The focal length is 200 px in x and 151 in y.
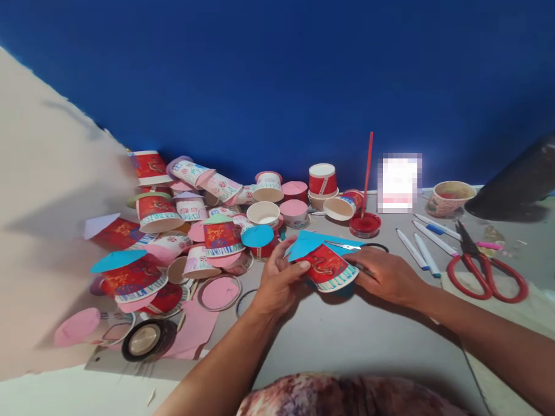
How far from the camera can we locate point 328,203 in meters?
0.424

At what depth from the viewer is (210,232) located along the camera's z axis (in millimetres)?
363

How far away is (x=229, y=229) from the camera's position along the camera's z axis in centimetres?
37.4

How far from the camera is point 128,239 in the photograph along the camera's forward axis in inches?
15.30

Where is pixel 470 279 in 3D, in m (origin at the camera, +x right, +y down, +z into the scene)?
(0.322, 0.159, 0.289)

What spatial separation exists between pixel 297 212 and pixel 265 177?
5.08 inches

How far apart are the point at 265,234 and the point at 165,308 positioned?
0.240 meters

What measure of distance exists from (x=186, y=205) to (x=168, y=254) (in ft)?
0.456

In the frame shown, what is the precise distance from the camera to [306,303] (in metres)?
0.330

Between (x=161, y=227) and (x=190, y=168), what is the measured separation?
0.168 m

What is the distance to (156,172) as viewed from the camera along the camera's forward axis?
0.447 m

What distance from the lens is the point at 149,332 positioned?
0.325 metres

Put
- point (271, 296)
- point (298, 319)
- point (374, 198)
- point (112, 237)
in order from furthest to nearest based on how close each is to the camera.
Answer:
point (374, 198)
point (112, 237)
point (298, 319)
point (271, 296)

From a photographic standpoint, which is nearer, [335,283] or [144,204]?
[335,283]

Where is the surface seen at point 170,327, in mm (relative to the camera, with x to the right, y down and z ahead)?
(-180, 271, 338)

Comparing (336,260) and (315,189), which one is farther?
(315,189)

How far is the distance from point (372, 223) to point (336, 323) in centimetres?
25.1

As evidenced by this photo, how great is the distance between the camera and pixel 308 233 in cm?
43.9

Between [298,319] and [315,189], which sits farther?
[315,189]

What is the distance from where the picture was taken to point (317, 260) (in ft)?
0.878

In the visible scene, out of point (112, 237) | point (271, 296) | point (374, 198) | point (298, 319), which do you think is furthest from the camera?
point (374, 198)

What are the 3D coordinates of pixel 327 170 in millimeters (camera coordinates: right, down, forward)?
(103, -103, 397)

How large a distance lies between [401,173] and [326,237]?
524 mm
